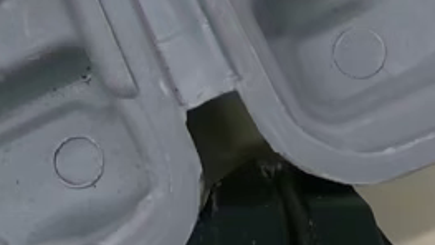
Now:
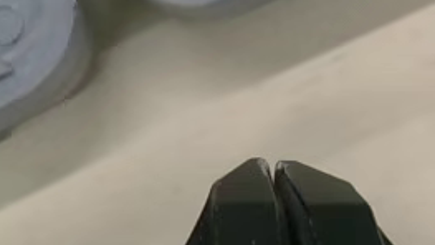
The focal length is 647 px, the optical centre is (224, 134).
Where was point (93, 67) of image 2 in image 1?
hidden
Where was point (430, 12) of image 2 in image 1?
out of view
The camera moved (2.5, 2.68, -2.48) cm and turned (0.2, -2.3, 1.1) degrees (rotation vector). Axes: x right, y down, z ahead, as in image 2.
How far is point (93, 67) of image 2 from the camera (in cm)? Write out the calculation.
Same point in image 1: hidden, so can't triangulate
Depth by eye ≈ 12.9 cm
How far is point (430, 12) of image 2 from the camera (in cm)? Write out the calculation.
Same point in image 1: out of view, so can't triangulate
Depth by eye ≈ 12.3 cm
